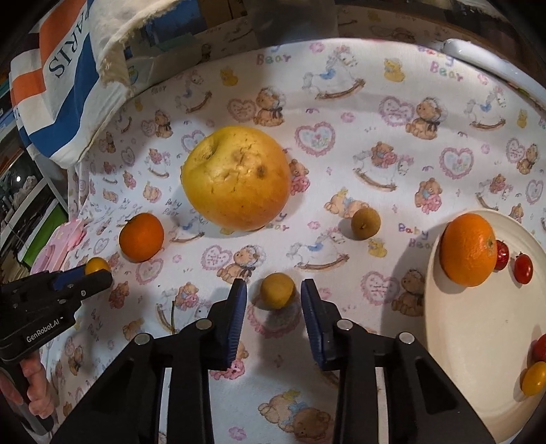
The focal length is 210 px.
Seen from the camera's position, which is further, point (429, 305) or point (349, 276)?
point (349, 276)

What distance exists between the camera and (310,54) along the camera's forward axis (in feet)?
0.362

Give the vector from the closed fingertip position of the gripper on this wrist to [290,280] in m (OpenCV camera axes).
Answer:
(0.010, -0.005, 0.000)

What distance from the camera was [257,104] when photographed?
0.158 metres

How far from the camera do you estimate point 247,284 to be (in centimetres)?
15.1

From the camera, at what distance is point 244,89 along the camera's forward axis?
149mm

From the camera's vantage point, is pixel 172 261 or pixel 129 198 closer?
pixel 172 261

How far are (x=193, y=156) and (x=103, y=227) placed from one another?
237mm

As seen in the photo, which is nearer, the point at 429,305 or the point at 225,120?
the point at 429,305

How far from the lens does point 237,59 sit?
0.128 m

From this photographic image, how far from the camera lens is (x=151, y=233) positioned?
0.573 ft

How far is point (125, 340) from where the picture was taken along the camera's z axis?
12.7 cm

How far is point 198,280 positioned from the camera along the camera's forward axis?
6.31 inches

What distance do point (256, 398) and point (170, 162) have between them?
0.262m

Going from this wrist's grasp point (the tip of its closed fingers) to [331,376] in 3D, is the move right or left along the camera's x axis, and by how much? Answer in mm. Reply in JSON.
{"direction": "right", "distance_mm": 32}

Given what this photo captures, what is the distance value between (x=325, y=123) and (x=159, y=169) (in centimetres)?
21.8

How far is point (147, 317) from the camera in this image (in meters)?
0.141

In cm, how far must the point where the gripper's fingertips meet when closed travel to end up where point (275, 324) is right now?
2.5

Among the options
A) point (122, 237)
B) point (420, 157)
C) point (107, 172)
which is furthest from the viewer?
point (107, 172)

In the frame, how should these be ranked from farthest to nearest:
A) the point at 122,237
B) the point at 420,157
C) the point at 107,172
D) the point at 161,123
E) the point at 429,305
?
1. the point at 107,172
2. the point at 161,123
3. the point at 122,237
4. the point at 420,157
5. the point at 429,305

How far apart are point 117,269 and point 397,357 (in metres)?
0.254

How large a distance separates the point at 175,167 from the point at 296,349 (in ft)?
0.790

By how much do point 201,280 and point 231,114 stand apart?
151 millimetres

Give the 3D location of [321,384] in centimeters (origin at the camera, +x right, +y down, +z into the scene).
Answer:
(2.8, 8.8, 9.4)

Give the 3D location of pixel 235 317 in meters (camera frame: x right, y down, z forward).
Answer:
(-0.016, 0.037, 0.083)

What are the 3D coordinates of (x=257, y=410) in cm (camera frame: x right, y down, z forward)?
(-0.9, 10.4, 8.8)

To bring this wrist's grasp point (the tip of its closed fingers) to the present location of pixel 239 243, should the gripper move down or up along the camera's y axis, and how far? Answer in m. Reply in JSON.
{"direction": "up", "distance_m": 0.025}
